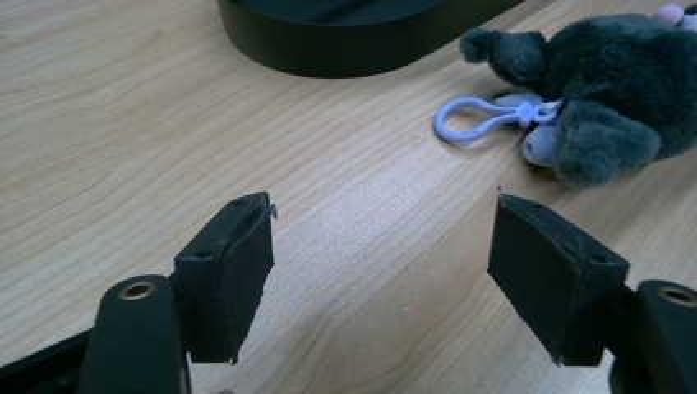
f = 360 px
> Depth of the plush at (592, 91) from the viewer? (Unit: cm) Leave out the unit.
13.8
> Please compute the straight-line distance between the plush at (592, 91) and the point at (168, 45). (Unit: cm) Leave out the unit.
22.5
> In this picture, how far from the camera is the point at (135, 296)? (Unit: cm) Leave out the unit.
6.5
